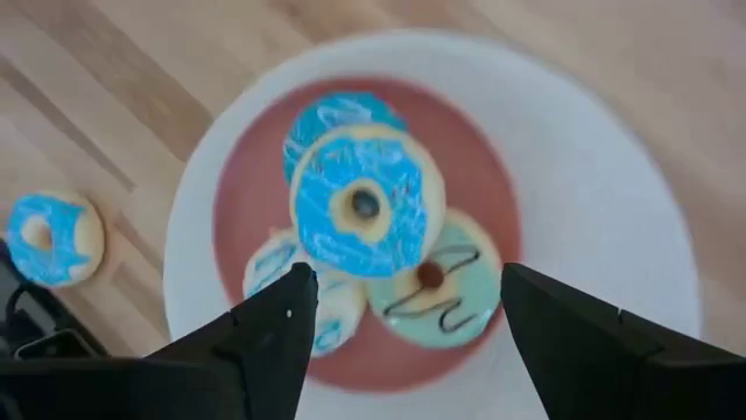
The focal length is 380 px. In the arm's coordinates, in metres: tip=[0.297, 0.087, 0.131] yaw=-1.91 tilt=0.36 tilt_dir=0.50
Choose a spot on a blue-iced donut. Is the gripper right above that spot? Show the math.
Blue-iced donut: pixel (366, 162)
Spot straight below the gripper: (439, 231)
Gap right in the picture ~ -0.035 m
Gap up in the picture ~ 0.033 m
Picture right, in the arm's axes = (cos(yaw), sin(yaw)) = (cos(-1.91), sin(-1.91)) = (-0.333, -0.943)
Picture up, in the arm's axes = (-sin(yaw), cos(yaw)) = (0.943, -0.333)
Move = gap right * picture right + gap up * picture up = -0.035 * (-0.333, -0.943) + 0.033 * (0.943, -0.333) = (0.043, 0.022) m
New position = tip + move = (0.297, 0.087) + (0.043, 0.022) = (0.340, 0.109) m
Distance to move = sqrt(0.043**2 + 0.022**2) = 0.048 m
Lined up (within 0.02 m)? 0.048 >= 0.02, so no
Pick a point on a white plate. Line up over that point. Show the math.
White plate: pixel (602, 222)
Spot straight below the gripper: (439, 231)
Gap right in the picture ~ 0.089 m
Gap up in the picture ~ 0.000 m
Picture right, in the arm's axes = (cos(yaw), sin(yaw)) = (cos(-1.91), sin(-1.91)) = (-0.333, -0.943)
Picture up, in the arm's axes = (-sin(yaw), cos(yaw)) = (0.943, -0.333)
Move = gap right * picture right + gap up * picture up = 0.089 * (-0.333, -0.943) + 0.000 * (0.943, -0.333) = (-0.030, -0.084) m
New position = tip + move = (0.297, 0.087) + (-0.030, -0.084) = (0.267, 0.003) m
Distance to move = sqrt((-0.030)**2 + (-0.084)**2) = 0.089 m
Lined up to begin with (within 0.02 m)? 0.089 >= 0.02, so no
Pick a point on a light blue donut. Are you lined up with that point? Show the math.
Light blue donut: pixel (343, 109)
Spot straight below the gripper: (439, 231)
Gap right in the picture ~ -0.059 m
Gap up in the picture ~ 0.064 m
Picture right, in the arm's axes = (cos(yaw), sin(yaw)) = (cos(-1.91), sin(-1.91)) = (-0.333, -0.943)
Picture up, in the arm's axes = (-sin(yaw), cos(yaw)) = (0.943, -0.333)
Move = gap right * picture right + gap up * picture up = -0.059 * (-0.333, -0.943) + 0.064 * (0.943, -0.333) = (0.080, 0.034) m
New position = tip + move = (0.297, 0.087) + (0.080, 0.034) = (0.377, 0.121) m
Distance to move = sqrt(0.080**2 + 0.034**2) = 0.087 m
Lined up (within 0.02 m)? 0.087 >= 0.02, so no
